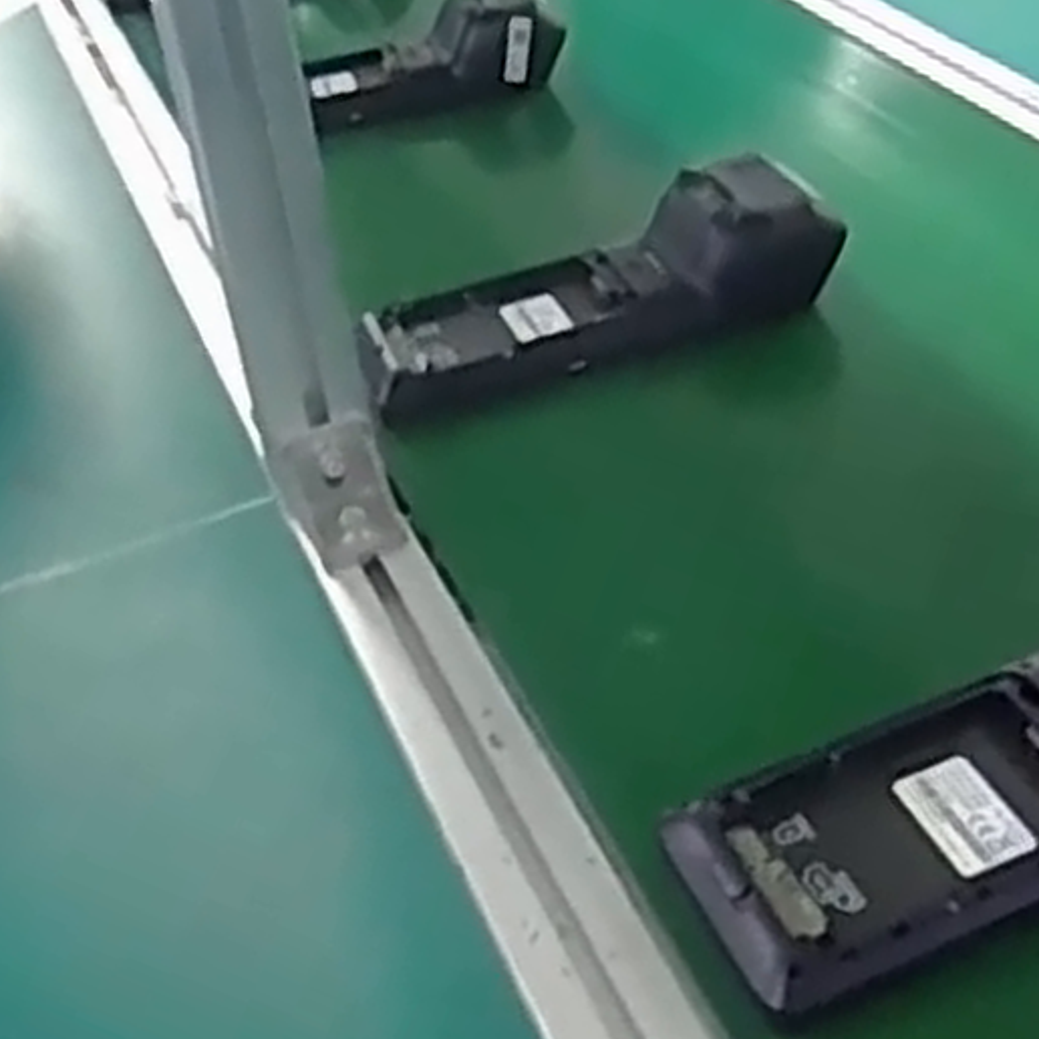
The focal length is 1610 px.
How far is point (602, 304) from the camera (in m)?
0.71
